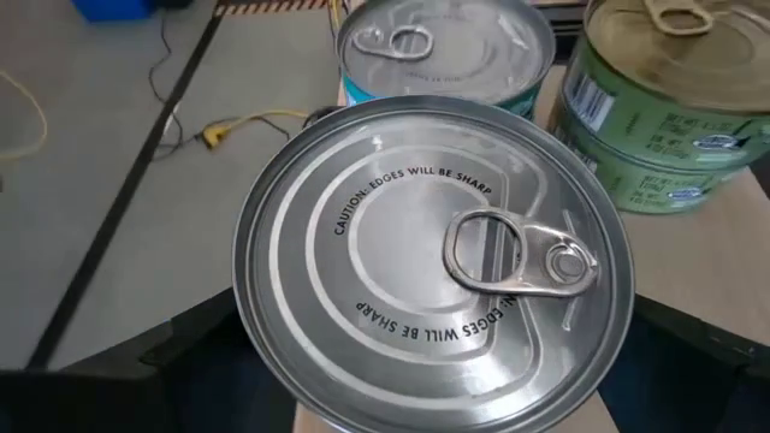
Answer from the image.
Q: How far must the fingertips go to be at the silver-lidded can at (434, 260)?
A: 2.8 centimetres
